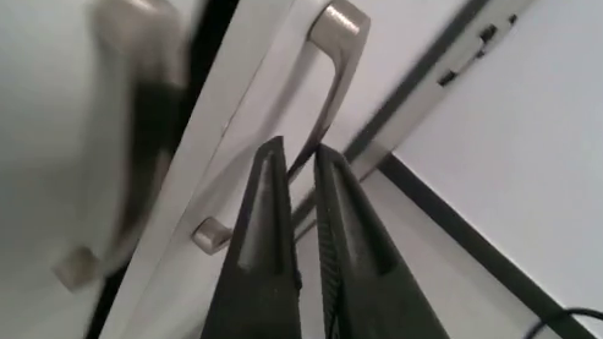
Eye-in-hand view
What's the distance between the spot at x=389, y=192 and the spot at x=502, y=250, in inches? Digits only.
12.1
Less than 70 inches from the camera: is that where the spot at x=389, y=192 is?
Yep.
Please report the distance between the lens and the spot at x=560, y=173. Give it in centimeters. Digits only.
89.3
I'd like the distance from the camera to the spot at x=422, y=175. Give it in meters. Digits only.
1.044
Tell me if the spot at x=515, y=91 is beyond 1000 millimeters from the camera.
Nope.
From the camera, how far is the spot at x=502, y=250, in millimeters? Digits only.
1027
